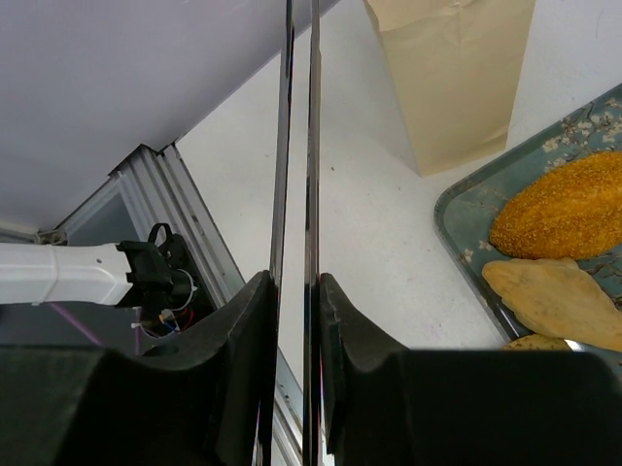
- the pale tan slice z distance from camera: 38 cm.
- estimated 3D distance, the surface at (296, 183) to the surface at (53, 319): 55 cm.
